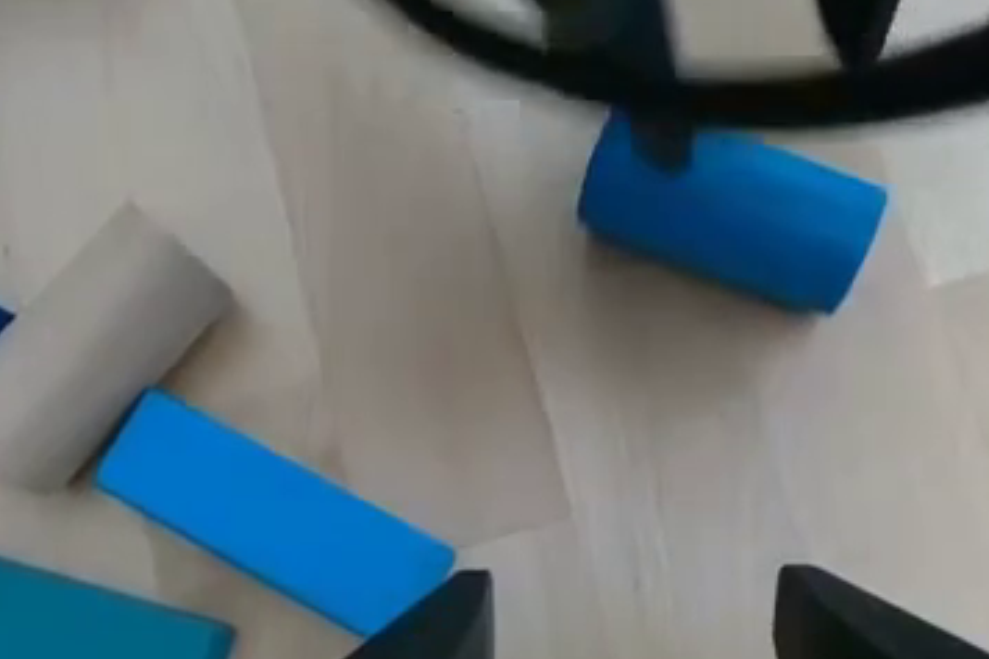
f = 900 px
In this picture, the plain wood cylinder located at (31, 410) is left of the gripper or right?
left
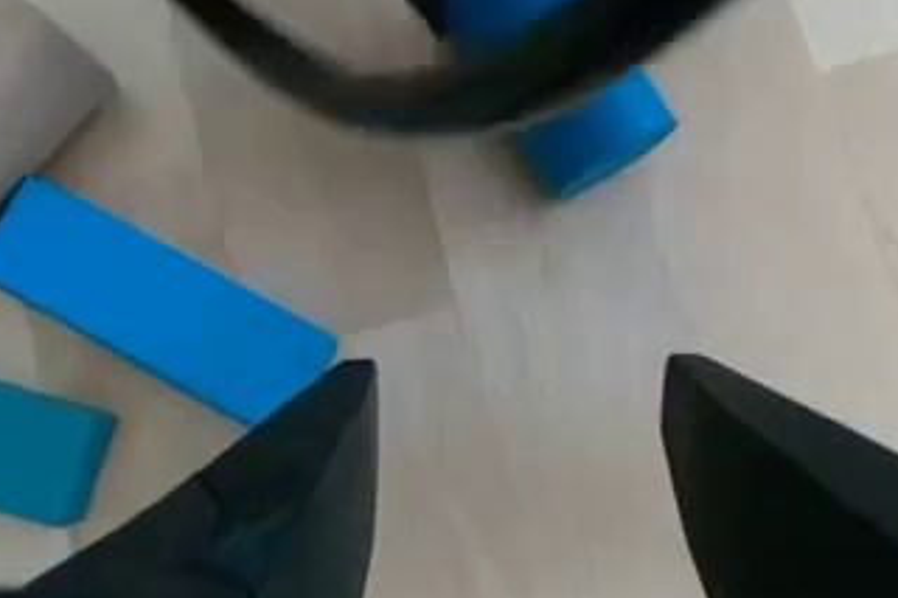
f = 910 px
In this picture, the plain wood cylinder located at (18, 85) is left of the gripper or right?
left
